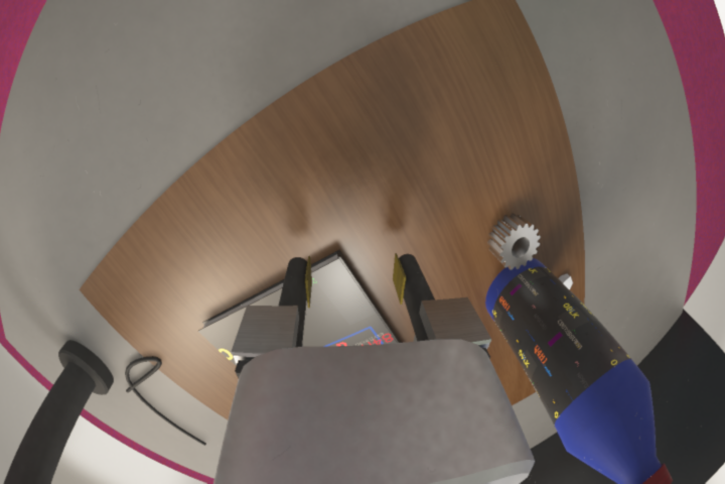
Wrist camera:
1. What's the distance from the claw tips to the gear? Use centimeters. No need to be exact.
11 cm.
2. Is point (32,262) within a radius of 89 cm around the gripper fingertips? Return a boolean.
True
3. Are the gripper fingertips closer than 8 cm to the bottle? Return a boolean.
False
4. For a straight-on approach to point (631,171), what lateral and vertical repositioning does the gripper need first? Use centimeters. No need to be exact.
28 cm to the right and 7 cm up.
5. Tool frame: point (215,340)'s up/down offset from the tool axis? Use centimeters. No need to be exact.
8 cm down.
6. What's the approach distance from the fingertips to point (631,171)? Use centimeters. No need to be exact.
3 cm.
7. left or right of the gripper, point (215,340)?
Left.
